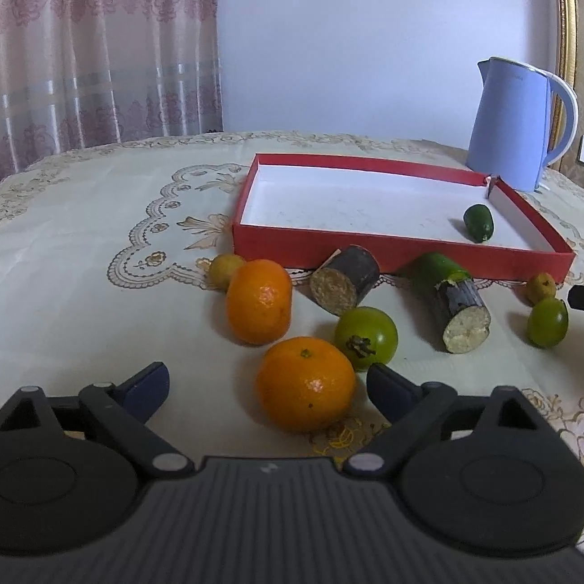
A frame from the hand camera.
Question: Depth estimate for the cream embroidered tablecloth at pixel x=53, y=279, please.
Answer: 23.2 centimetres

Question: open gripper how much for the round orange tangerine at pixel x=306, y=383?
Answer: 4.2 centimetres

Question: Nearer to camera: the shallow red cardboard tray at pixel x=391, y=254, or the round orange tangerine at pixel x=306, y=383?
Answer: the round orange tangerine

